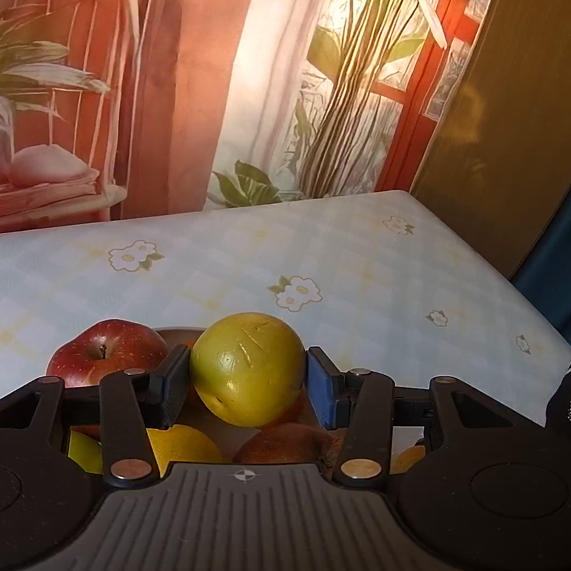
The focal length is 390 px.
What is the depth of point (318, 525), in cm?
4.8
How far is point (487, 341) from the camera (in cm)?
29.9
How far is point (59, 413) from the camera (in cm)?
7.6
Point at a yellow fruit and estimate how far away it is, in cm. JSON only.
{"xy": [248, 359], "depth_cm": 12.5}
